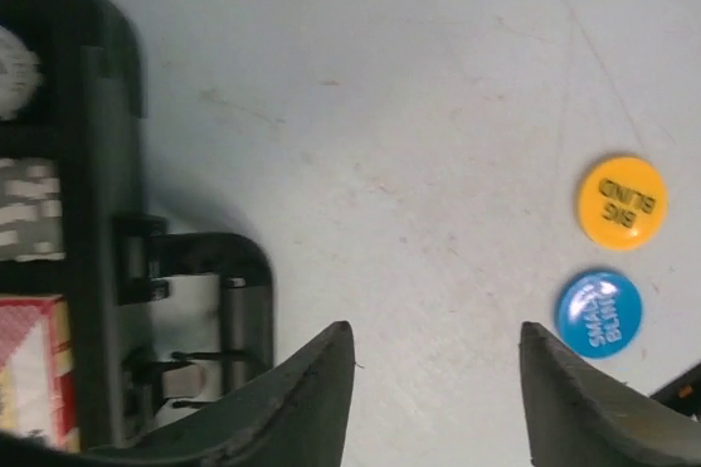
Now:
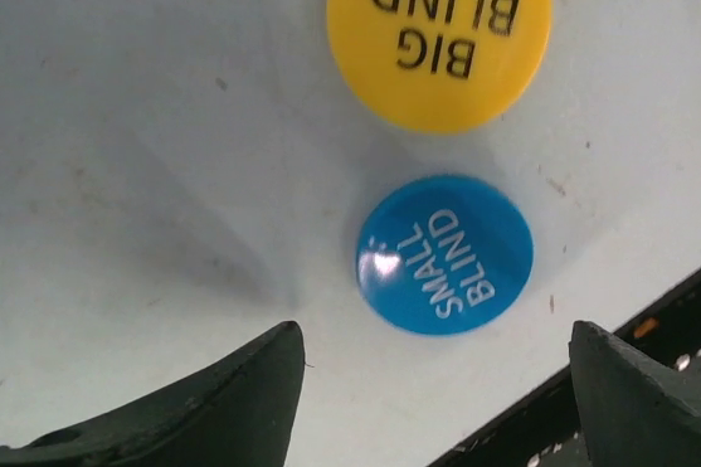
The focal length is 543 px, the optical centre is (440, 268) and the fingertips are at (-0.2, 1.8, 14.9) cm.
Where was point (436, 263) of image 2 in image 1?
[598, 314]
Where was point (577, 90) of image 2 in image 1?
[670, 243]
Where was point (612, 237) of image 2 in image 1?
[676, 320]
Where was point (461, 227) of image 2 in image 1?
[613, 297]
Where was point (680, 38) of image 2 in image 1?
out of view
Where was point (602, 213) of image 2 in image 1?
[673, 306]
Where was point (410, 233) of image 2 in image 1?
[589, 296]
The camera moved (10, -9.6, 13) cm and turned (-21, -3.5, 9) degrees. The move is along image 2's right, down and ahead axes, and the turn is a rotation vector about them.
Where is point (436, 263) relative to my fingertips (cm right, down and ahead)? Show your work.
Same point in image 1: (598, 314)
Lens distortion: small
With the camera's turn undone = (598, 314) rotated by (21, 3.5, -9) degrees = (632, 80)
Parallax in x = 632 - 436 = 196 px
Pixels from centre = 632 - 440 = 192 px
Depth = (focal length * move right - pixels from centre * move ahead) / parallax = (543 * 10 - 192 * 13) / 196 = (5430 - 2496) / 196 = 2934 / 196 = 15.0 cm
Right of the camera = (x - centre x) * depth / focal length = (436 - 440) * 15.0 / 543 = -0.1 cm
Down from the camera = (y - centre y) * depth / focal length = (263 - 268) * 15.0 / 543 = -0.1 cm
From the fingertips = (right, down, depth) - fingertips = (-0.1, -0.1, 15.0) - (-0.2, 1.8, 14.9) = (0.1, -1.9, 0.1) cm
Between the fingers? maybe
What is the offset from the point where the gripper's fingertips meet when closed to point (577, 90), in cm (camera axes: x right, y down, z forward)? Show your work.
Same point in image 1: (670, 243)
Lens distortion: small
With the camera's turn undone = (670, 243) rotated by (21, 3.5, -9) degrees = (713, -19)
Parallax in x = 713 - 577 = 136 px
Pixels from centre = 713 - 440 = 273 px
Depth = (focal length * move right - pixels from centre * move ahead) / parallax = (543 * 10 - 273 * 13) / 136 = (5430 - 3549) / 136 = 1881 / 136 = 13.8 cm
Right of the camera = (x - centre x) * depth / focal length = (577 - 440) * 13.8 / 543 = 3.5 cm
Down from the camera = (y - centre y) * depth / focal length = (90 - 268) * 13.8 / 543 = -4.5 cm
From the fingertips = (right, down, depth) - fingertips = (3.5, -4.5, 13.8) - (-0.2, 1.8, 14.9) = (3.7, -6.3, -1.1) cm
Between the fingers? no
